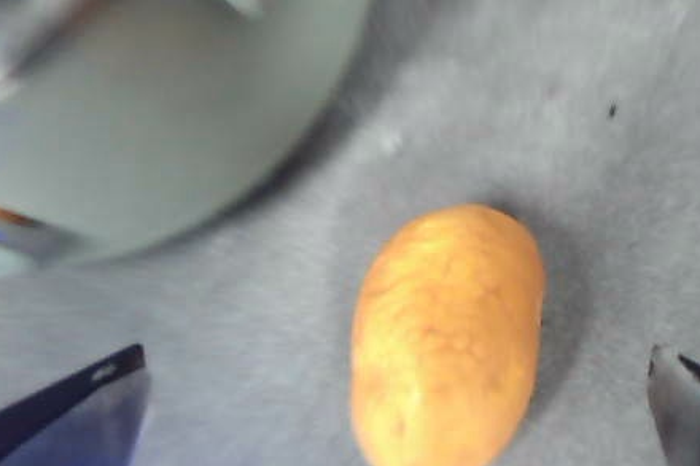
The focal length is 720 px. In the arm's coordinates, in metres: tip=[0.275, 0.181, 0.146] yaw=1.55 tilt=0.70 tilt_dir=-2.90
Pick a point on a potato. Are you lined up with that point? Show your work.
Potato: pixel (446, 344)
Spot straight below the gripper: (448, 390)
Gap right in the picture ≈ 0.000 m
Gap up in the picture ≈ 0.013 m
Picture right, in the arm's axes = (cos(yaw), sin(yaw)) = (cos(1.55), sin(1.55)) = (0.021, 1.000)
Picture up, in the arm's axes = (-sin(yaw), cos(yaw)) = (-1.000, 0.021)
Move = gap right × picture right + gap up × picture up = 0.000 × (0.021, 1.000) + 0.013 × (-1.000, 0.021) = (-0.013, 0.000) m
Goal = tip + move = (0.275, 0.181) + (-0.013, 0.000) = (0.262, 0.181) m
Distance to move = √((-0.013)² + 0.000²) = 0.013 m
Lined up (within 0.02 m)? 0.013 < 0.02, so yes
